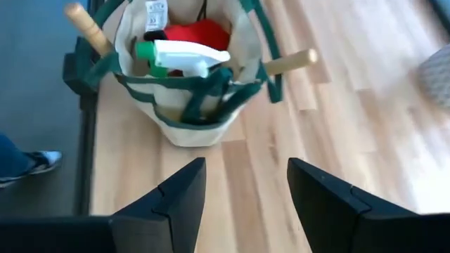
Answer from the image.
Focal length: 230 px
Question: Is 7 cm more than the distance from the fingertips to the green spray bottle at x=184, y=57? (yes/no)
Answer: No.

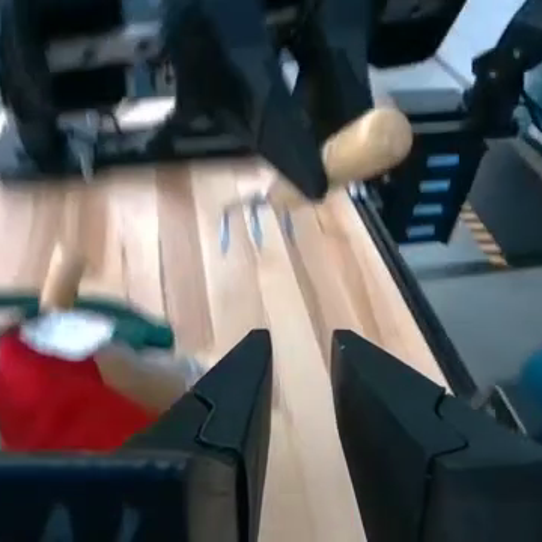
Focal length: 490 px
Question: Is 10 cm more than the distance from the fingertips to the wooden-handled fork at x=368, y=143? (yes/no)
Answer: Yes.

